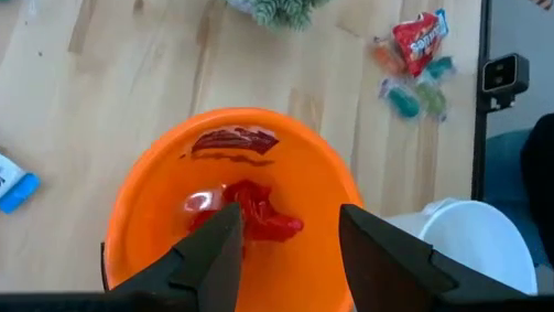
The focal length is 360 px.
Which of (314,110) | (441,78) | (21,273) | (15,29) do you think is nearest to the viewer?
(21,273)

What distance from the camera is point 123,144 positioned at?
1.049 feet

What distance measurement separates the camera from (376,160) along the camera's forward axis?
0.425m

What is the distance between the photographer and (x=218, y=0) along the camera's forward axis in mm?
374

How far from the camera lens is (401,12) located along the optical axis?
472 mm

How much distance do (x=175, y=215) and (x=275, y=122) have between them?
0.473 ft

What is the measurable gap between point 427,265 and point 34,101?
335mm

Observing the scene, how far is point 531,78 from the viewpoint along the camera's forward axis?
1.906 meters

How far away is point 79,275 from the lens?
293 millimetres

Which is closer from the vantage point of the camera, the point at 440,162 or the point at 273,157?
the point at 273,157

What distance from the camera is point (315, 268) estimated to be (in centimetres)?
27.6

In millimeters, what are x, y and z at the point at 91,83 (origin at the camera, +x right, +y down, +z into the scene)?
(-169, -66, 316)

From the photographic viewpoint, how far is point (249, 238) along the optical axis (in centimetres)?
32.7

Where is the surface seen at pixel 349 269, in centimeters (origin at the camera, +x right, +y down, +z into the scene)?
(1.9, 3.0, 9.7)

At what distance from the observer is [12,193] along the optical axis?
274mm

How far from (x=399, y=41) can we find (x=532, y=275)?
281 millimetres

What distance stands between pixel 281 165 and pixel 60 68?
0.706 ft

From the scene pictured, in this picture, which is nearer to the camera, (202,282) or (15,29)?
(202,282)

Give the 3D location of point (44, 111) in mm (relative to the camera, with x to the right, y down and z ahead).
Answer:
(-201, -38, 298)

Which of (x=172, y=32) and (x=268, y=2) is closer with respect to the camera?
(x=268, y=2)

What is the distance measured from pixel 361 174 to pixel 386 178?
1.34 inches

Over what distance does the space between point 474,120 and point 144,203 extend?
1.479ft

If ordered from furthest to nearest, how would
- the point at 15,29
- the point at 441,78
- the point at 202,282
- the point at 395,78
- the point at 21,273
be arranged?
1. the point at 441,78
2. the point at 395,78
3. the point at 15,29
4. the point at 21,273
5. the point at 202,282
